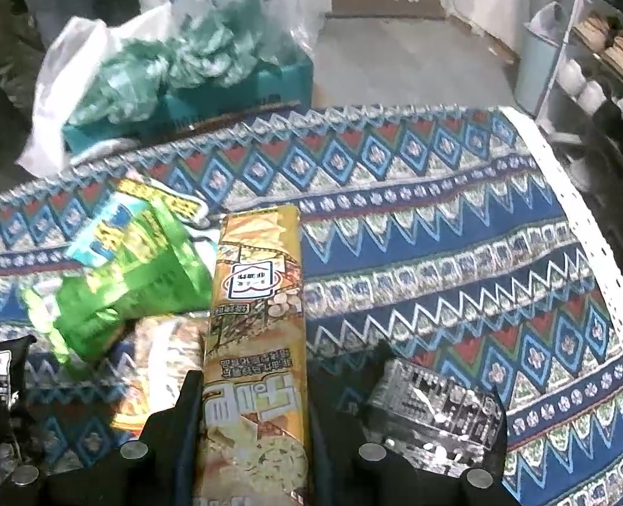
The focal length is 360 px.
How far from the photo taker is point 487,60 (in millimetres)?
1235

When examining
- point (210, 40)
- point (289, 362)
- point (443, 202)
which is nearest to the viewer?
point (289, 362)

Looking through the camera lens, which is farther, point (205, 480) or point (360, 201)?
point (360, 201)

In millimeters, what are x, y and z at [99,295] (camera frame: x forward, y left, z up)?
(200, 132, -24)

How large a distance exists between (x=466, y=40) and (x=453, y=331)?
160.0 cm

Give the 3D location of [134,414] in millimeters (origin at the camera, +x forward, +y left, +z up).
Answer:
(181, 103, -95)

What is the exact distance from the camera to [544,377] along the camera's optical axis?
8.68 inches

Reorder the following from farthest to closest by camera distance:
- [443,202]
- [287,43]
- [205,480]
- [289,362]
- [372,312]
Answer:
1. [287,43]
2. [443,202]
3. [372,312]
4. [289,362]
5. [205,480]

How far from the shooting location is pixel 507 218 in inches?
11.04

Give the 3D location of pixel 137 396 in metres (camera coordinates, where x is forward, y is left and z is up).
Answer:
(0.183, 0.100, -0.083)

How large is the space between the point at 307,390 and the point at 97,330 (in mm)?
172

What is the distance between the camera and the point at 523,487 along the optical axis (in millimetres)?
176

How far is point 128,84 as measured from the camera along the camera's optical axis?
34.3 centimetres

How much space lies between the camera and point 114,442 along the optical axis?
0.198 meters

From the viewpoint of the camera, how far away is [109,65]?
0.376 m

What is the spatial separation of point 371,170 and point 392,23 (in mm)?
1478

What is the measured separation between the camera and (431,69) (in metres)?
1.156

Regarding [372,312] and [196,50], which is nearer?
[372,312]

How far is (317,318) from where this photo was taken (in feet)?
0.844

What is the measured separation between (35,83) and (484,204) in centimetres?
59.4

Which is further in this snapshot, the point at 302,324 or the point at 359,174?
the point at 359,174

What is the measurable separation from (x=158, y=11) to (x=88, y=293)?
1.701 ft

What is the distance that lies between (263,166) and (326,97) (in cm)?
83.9
